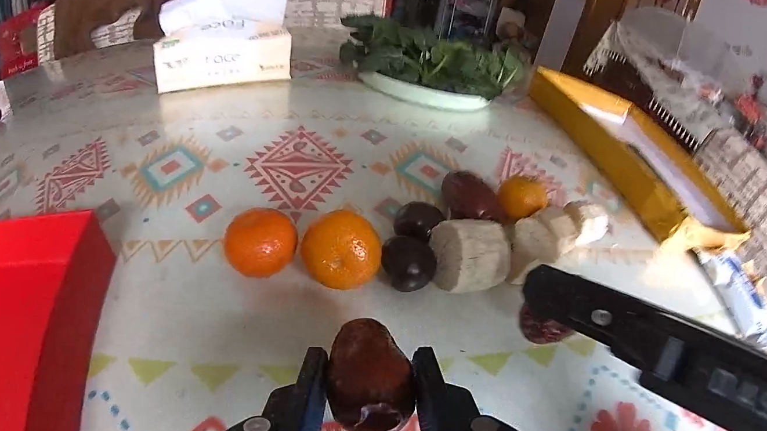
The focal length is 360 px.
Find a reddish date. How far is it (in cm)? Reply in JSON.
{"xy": [369, 378], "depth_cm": 10.5}
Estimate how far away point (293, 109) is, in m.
0.284
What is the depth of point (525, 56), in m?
2.620
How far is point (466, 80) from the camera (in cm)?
30.6
